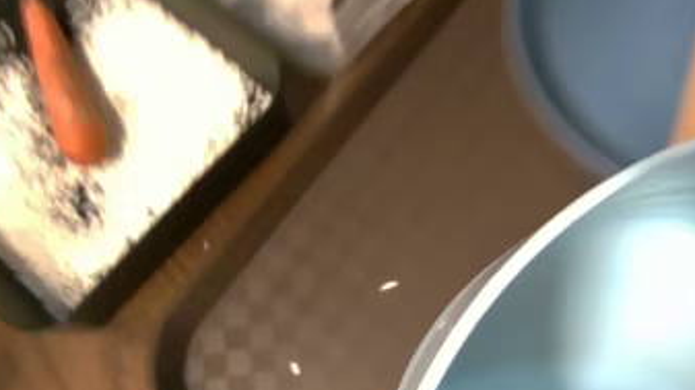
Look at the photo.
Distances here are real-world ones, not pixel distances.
The direct distance between the spot at (x=438, y=195) and the spot at (x=25, y=254) works out to 22.8 cm.
The spot at (x=438, y=195) appears at a camera distance of 34.7 cm.
The camera is separated from the spot at (x=423, y=166) by 35.5 cm.
In camera coordinates, the spot at (x=172, y=248) has a depth of 35.1 cm.
Along the camera's viewing axis, the spot at (x=25, y=254) is 37.0 cm out.
The spot at (x=242, y=9) appears at a camera distance of 37.8 cm.
The spot at (x=54, y=343) is at a depth of 35.1 cm.
